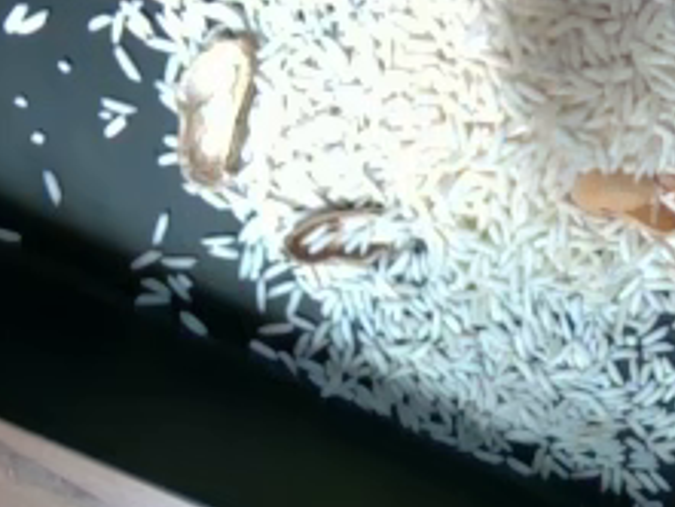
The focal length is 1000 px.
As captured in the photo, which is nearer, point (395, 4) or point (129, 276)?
point (395, 4)

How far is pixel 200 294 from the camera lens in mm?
213

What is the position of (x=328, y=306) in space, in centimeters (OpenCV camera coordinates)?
(-0.1, 1.1, 20.7)

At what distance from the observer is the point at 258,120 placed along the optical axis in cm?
19.8

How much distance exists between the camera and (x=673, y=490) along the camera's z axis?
204 mm

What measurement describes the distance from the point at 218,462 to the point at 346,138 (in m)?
0.065

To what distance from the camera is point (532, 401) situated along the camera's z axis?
204mm

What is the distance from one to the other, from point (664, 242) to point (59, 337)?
0.118 m

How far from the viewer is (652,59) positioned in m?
0.176

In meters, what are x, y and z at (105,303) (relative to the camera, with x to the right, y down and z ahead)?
(-0.045, 0.011, 0.216)

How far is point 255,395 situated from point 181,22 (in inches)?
2.89

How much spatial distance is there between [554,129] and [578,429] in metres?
0.065

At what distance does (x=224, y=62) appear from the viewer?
0.637ft

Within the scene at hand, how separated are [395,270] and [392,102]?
0.033 metres

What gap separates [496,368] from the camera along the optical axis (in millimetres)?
203

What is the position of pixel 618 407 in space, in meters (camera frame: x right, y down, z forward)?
(0.059, 0.032, 0.201)

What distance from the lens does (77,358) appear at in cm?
20.2

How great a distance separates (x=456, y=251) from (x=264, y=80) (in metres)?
0.048

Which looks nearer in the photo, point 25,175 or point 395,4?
point 395,4

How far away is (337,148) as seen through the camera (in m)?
0.196
